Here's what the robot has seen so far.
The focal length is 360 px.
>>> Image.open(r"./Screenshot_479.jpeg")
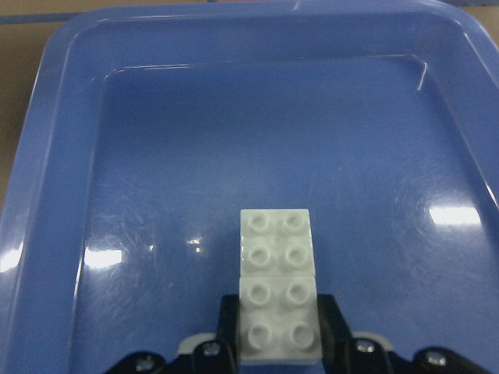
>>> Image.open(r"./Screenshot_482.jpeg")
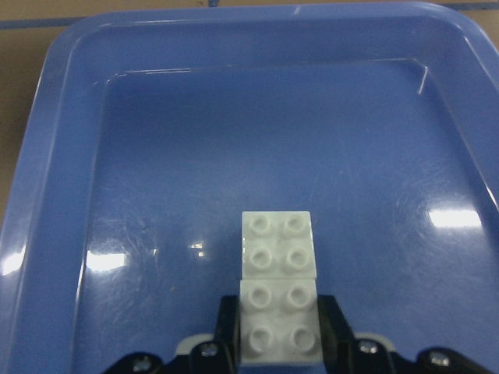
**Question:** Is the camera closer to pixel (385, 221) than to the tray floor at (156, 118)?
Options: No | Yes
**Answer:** Yes

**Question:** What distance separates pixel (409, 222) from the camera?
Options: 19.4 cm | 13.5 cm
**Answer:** 19.4 cm

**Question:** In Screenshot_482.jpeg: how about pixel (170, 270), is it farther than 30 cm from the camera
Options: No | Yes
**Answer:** No

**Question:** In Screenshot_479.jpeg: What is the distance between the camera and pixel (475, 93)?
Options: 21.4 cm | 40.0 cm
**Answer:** 21.4 cm

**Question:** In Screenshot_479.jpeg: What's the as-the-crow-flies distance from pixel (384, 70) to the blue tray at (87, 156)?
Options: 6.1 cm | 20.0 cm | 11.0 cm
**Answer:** 20.0 cm

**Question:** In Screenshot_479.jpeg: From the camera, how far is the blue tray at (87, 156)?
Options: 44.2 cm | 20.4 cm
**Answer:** 20.4 cm

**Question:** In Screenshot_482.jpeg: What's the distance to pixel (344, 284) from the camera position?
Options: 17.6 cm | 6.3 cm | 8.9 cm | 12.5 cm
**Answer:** 17.6 cm

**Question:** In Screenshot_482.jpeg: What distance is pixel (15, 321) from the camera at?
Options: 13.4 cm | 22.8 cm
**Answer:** 13.4 cm

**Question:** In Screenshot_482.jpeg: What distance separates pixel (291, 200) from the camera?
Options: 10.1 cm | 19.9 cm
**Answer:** 19.9 cm

